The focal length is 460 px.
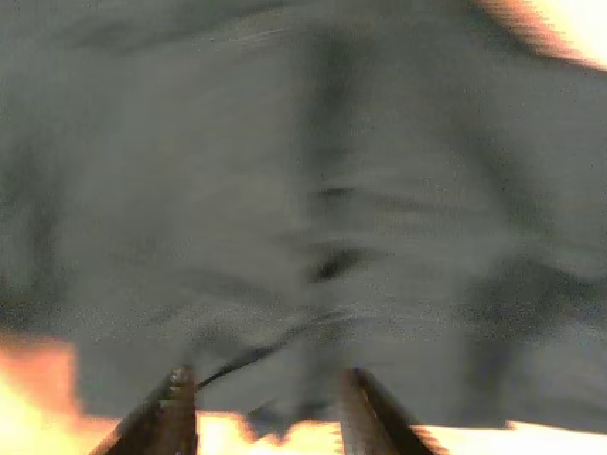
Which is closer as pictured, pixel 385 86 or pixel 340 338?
pixel 385 86

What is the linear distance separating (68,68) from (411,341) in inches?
10.59

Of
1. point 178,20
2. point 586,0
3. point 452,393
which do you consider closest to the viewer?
point 586,0

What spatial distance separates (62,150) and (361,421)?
0.939 feet

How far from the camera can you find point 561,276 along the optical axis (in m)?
0.251

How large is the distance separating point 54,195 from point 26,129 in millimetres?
47

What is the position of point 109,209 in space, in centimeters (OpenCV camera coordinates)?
(-12.9, -1.2, 29.8)

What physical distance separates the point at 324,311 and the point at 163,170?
133 millimetres

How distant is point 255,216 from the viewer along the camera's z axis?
0.277 meters

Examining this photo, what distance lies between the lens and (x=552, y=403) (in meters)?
0.272

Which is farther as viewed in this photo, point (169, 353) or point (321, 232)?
point (169, 353)

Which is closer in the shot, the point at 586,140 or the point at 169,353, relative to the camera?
the point at 586,140

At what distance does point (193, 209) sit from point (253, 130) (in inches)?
2.54

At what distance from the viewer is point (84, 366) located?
34.2 centimetres

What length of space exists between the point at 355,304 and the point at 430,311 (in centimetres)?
4.3

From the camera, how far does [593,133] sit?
22.9 cm

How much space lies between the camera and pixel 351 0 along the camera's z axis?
233 millimetres

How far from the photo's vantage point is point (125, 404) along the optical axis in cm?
34.3

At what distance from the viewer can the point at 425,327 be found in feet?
0.903

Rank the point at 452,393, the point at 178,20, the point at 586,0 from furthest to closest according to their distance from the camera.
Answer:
1. the point at 452,393
2. the point at 178,20
3. the point at 586,0

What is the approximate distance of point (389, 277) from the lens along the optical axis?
0.271m

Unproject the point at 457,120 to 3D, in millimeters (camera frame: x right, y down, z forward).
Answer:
(79, -55, 239)

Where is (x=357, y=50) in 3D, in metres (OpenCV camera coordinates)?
(0.028, -0.093, 0.239)
